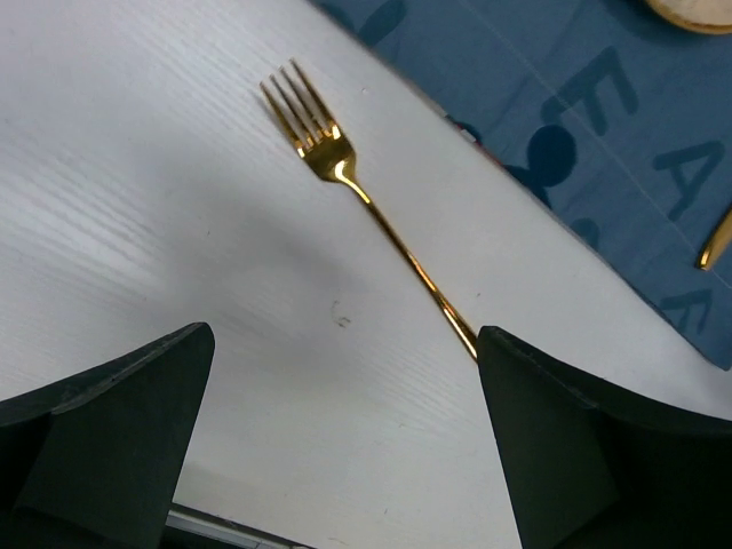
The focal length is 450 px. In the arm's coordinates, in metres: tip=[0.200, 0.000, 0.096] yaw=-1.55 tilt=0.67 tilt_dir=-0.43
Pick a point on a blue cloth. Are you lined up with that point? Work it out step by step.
Blue cloth: at (598, 100)
Spot straight below the gripper: (294, 268)
Error right in the picture ≈ 0.176 m
Error up in the picture ≈ 0.086 m
Picture right, in the arm's axes = (cos(yaw), sin(yaw)) = (cos(-1.55), sin(-1.55)) = (0.021, -1.000)
Picture up, in the arm's axes = (-sin(yaw), cos(yaw)) = (1.000, 0.021)
Move = error right * picture right + error up * picture up = 0.176 * (0.021, -1.000) + 0.086 * (1.000, 0.021) = (0.090, -0.174) m
New position = tip + move = (0.200, 0.000) + (0.090, -0.174) = (0.290, -0.174) m
Distance to move = sqrt(0.090^2 + (-0.174)^2) = 0.196 m
Lined up (within 0.02 m)? 0.196 >= 0.02, so no
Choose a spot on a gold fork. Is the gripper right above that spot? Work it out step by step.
Gold fork: at (316, 136)
Spot straight below the gripper: (294, 268)
Error right in the picture ≈ 0.012 m
Error up in the picture ≈ 0.065 m
Picture right, in the arm's axes = (cos(yaw), sin(yaw)) = (cos(-1.55), sin(-1.55)) = (0.021, -1.000)
Picture up, in the arm's axes = (-sin(yaw), cos(yaw)) = (1.000, 0.021)
Move = error right * picture right + error up * picture up = 0.012 * (0.021, -1.000) + 0.065 * (1.000, 0.021) = (0.065, -0.011) m
New position = tip + move = (0.200, 0.000) + (0.065, -0.011) = (0.265, -0.011) m
Distance to move = sqrt(0.065^2 + (-0.011)^2) = 0.066 m
Lined up (within 0.02 m)? 0.066 >= 0.02, so no
